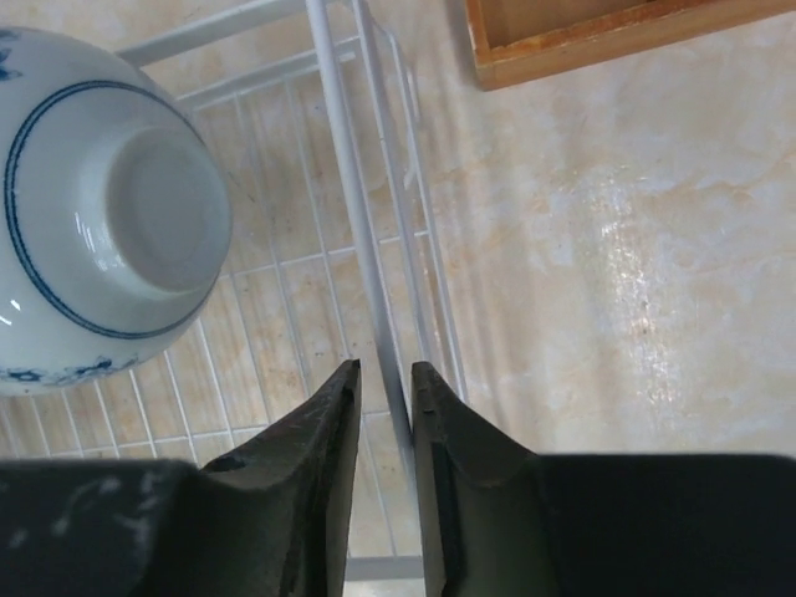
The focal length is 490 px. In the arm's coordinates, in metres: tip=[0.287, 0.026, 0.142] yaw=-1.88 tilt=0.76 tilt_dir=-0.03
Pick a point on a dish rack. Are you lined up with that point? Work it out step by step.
Dish rack: pixel (332, 276)
Where the gripper would land if it went straight down: (446, 304)
Error right in the image ~ -0.068 m
Error up in the image ~ 0.014 m
Image right, in the arm's axes = (cos(yaw), sin(yaw)) = (cos(-1.88), sin(-1.88)) = (-0.304, -0.953)
Image up, in the arm's axes = (-sin(yaw), cos(yaw)) = (0.953, -0.304)
Move = error right * image right + error up * image up = -0.068 * (-0.304, -0.953) + 0.014 * (0.953, -0.304) = (0.034, 0.061) m
New position = tip + move = (0.287, 0.026) + (0.034, 0.061) = (0.321, 0.087) m
Length of the move = sqrt(0.034**2 + 0.061**2) = 0.070 m
Lined up (within 0.02 m)? 0.070 >= 0.02, so no
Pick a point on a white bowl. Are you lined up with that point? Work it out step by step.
White bowl: pixel (117, 218)
Where the gripper would land if it went straight down: (446, 304)
Error right in the image ~ -0.068 m
Error up in the image ~ 0.044 m
Image right, in the arm's axes = (cos(yaw), sin(yaw)) = (cos(-1.88), sin(-1.88)) = (-0.304, -0.953)
Image up, in the arm's axes = (-sin(yaw), cos(yaw)) = (0.953, -0.304)
Move = error right * image right + error up * image up = -0.068 * (-0.304, -0.953) + 0.044 * (0.953, -0.304) = (0.063, 0.051) m
New position = tip + move = (0.287, 0.026) + (0.063, 0.051) = (0.350, 0.077) m
Length of the move = sqrt(0.063**2 + 0.051**2) = 0.081 m
Lined up (within 0.02 m)? 0.081 >= 0.02, so no
